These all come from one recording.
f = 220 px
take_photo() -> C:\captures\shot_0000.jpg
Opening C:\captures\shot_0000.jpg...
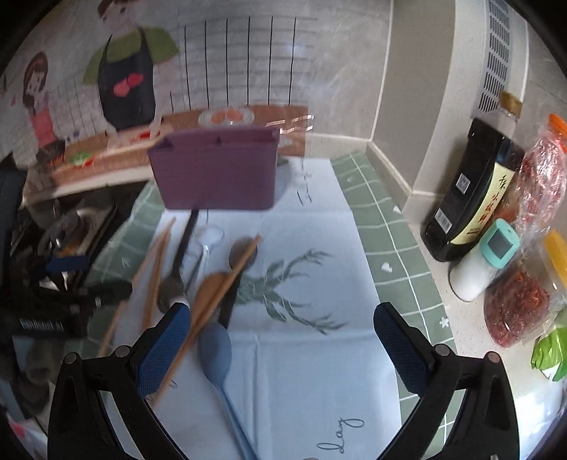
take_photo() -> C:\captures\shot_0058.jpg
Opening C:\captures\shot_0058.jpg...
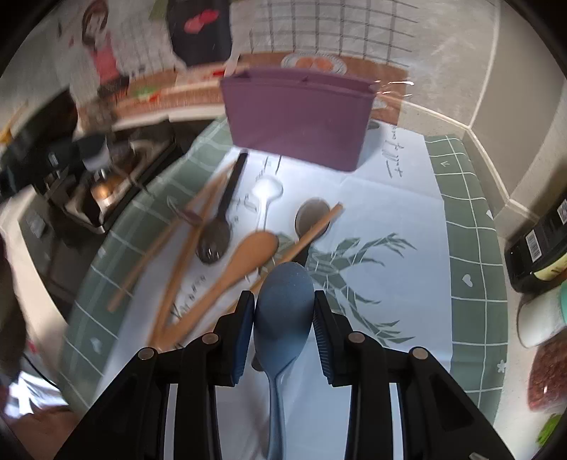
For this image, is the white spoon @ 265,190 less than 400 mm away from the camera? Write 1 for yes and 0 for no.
1
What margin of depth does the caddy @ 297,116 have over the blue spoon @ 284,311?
about 112 mm
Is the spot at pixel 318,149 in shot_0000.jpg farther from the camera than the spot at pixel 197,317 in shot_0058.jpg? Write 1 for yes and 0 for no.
1
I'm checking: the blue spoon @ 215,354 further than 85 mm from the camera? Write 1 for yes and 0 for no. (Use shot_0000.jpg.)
1
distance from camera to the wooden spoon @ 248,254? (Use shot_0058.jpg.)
about 186 mm
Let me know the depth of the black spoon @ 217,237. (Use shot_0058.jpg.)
about 207 mm
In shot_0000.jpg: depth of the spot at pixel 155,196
about 332 mm
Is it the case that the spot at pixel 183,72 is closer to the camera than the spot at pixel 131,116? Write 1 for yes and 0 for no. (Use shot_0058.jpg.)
1
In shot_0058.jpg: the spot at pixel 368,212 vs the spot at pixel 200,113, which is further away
the spot at pixel 200,113
